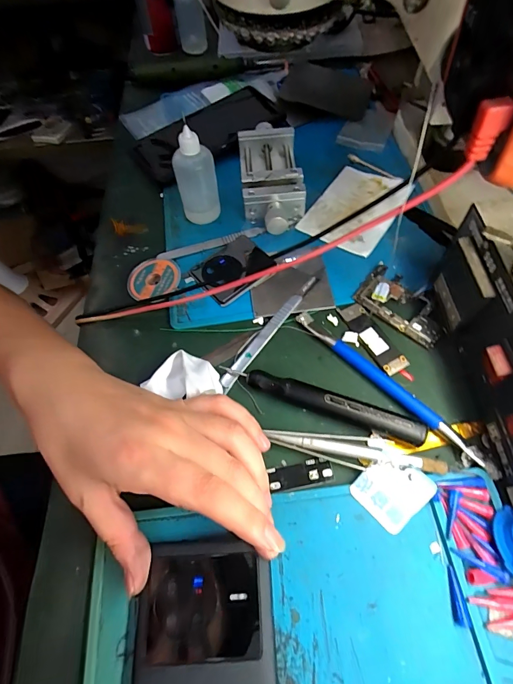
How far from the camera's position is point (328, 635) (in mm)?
202

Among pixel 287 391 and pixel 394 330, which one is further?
pixel 394 330

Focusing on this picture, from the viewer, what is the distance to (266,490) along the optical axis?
0.223 m

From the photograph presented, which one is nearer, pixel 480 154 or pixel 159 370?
pixel 480 154

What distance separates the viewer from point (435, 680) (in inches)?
7.51

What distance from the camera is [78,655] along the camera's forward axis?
20.6cm

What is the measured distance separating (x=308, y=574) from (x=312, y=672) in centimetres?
4.4

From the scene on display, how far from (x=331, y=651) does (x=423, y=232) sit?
1.053 feet

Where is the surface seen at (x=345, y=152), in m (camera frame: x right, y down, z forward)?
(0.093, -0.198, 0.390)

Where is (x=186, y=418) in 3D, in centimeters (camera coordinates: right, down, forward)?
(-4.2, 4.6, 22.6)

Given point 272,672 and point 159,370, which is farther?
point 159,370

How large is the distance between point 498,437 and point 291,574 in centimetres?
15.2

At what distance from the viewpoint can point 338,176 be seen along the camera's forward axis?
0.371 metres

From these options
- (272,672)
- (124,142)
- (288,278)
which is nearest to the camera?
(272,672)

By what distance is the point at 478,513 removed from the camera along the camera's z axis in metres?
0.224

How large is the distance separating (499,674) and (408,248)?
30.3 cm

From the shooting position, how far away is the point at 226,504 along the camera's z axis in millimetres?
189

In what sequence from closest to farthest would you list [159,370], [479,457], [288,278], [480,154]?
1. [480,154]
2. [479,457]
3. [159,370]
4. [288,278]

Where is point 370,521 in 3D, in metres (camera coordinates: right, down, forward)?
(0.070, 0.110, 0.228)

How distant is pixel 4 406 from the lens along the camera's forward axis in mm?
1044

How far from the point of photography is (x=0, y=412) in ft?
3.401

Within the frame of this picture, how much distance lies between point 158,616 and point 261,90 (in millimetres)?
501

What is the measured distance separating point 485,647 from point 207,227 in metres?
0.353
